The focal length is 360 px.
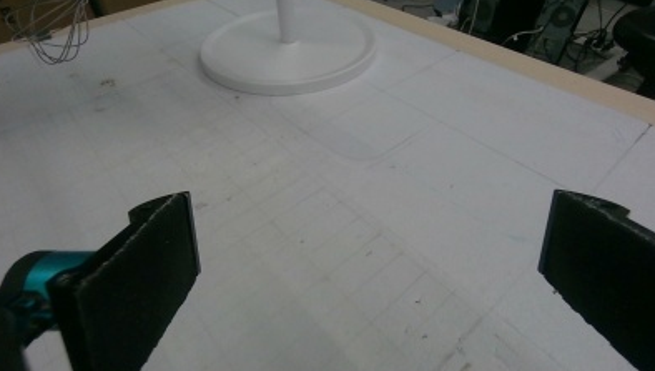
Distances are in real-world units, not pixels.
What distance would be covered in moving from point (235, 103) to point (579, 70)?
1724mm

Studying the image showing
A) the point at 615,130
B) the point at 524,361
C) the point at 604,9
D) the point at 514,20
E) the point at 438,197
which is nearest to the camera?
the point at 524,361

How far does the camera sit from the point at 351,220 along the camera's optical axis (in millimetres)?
251

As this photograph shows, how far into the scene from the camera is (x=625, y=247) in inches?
2.61

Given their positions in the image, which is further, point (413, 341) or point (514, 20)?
point (514, 20)

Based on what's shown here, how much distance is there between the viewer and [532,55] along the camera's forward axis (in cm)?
150.4

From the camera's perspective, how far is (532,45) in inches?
58.37

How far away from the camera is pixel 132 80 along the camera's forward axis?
0.402 m

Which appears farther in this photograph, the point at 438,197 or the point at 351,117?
the point at 351,117

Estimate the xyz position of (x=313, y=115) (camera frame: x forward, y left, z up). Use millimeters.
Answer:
(341, 13, 65)

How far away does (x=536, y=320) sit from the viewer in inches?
7.72

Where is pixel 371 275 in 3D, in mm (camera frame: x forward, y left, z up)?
(220, -27, -55)

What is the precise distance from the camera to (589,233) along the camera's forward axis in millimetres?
71

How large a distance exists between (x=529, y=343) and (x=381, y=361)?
0.079m

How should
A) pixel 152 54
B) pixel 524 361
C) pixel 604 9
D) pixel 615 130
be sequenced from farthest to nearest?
1. pixel 604 9
2. pixel 152 54
3. pixel 615 130
4. pixel 524 361

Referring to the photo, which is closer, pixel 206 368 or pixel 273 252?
pixel 206 368

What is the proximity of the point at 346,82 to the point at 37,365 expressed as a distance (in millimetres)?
329

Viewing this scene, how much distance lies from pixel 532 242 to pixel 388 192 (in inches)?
3.95

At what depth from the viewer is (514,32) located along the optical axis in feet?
4.926

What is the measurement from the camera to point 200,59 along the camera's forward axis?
1.355 feet

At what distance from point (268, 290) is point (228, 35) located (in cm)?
35.4

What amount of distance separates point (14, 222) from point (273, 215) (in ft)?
0.623

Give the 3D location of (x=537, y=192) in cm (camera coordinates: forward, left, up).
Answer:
(26.3, -15.4, -0.5)
